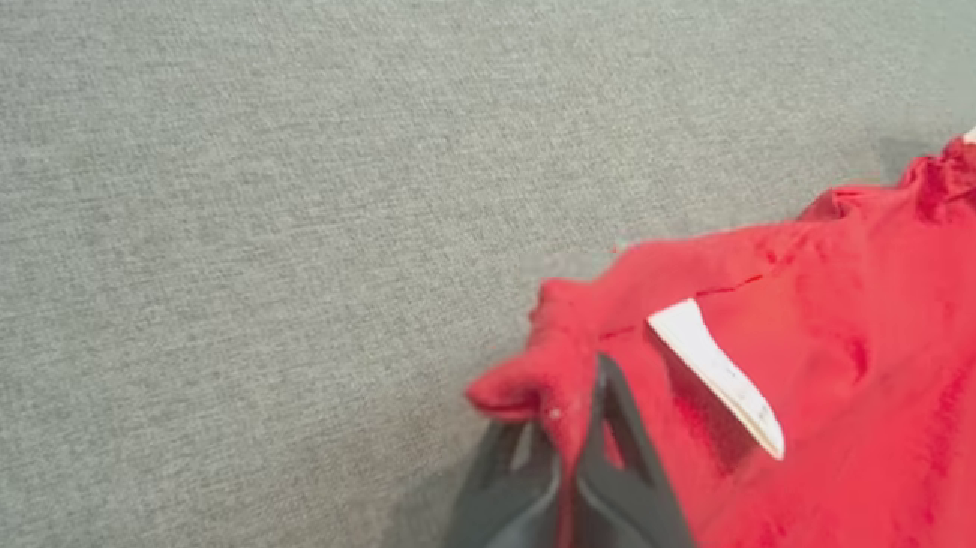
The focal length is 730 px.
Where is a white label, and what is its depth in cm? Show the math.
Pixel: (681, 328)
Edge pixels: (669, 309), (783, 451)
Size in the image = sqrt((783 - 669)**2 + (451 - 309)**2) = 182 px
Real size ~ 5.0 cm
Distance from the camera = focal length * real size / size in the image = 730 * 5.0 / 182 = 20.1 cm
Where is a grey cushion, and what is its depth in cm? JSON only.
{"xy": [107, 163], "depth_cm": 17.9}
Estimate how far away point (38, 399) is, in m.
0.149
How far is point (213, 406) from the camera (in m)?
0.162
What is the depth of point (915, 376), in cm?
24.2
